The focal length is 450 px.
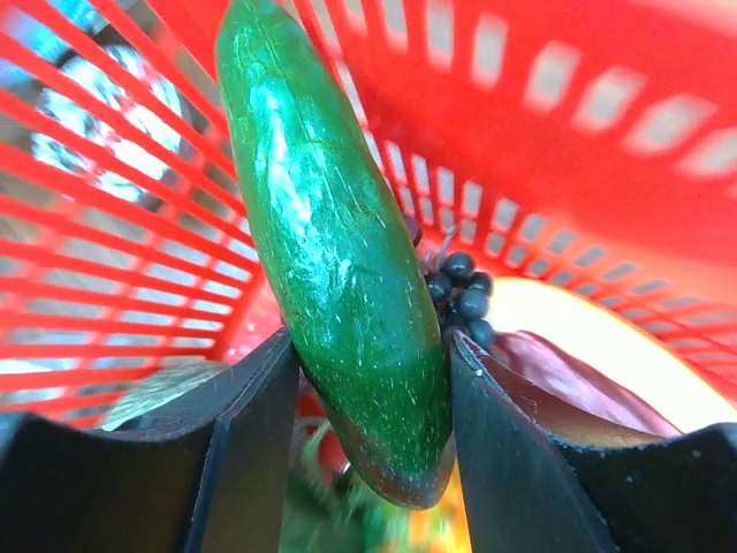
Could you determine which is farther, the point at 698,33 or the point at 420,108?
the point at 420,108

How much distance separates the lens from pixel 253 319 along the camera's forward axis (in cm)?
32.2

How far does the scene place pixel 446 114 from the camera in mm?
174

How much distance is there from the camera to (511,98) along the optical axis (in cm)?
14.7

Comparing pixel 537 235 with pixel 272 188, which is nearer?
pixel 272 188

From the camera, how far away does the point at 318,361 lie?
4.40 inches

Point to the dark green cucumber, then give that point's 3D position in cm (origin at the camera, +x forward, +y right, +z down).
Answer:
[335, 230], at (11.4, -1.1, -1.3)

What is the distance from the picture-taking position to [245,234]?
28.6 centimetres

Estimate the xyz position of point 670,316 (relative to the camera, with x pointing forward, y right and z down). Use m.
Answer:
(0.229, 0.150, 0.017)

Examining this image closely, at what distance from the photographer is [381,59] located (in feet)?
0.54

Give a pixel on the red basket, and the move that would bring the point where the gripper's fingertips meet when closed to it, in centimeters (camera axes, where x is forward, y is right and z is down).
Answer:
(553, 138), offset (0.4, 6.1, -6.7)

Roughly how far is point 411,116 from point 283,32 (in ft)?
0.24

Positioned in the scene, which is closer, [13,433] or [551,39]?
[13,433]

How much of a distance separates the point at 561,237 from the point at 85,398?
0.26 m

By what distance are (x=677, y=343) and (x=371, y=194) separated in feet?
0.73

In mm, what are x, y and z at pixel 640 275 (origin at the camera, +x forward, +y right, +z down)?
(208, 122, -4)

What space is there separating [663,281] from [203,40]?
223 mm

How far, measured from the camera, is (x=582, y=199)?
0.584ft

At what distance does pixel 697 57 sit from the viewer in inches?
3.96
